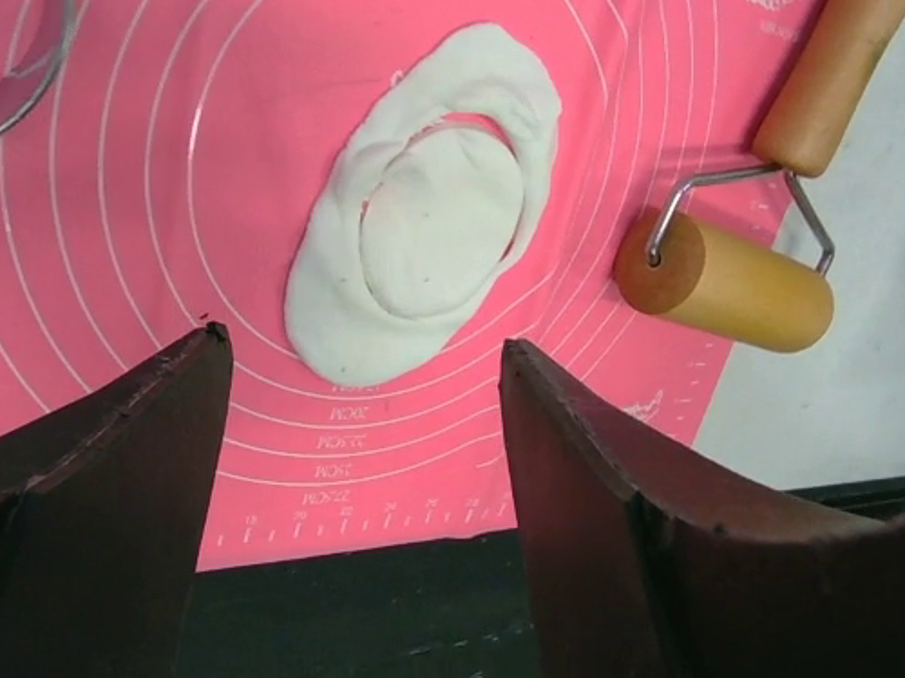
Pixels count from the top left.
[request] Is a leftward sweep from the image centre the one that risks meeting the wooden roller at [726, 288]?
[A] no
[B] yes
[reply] A
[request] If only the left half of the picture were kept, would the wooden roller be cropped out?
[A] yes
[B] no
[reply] A
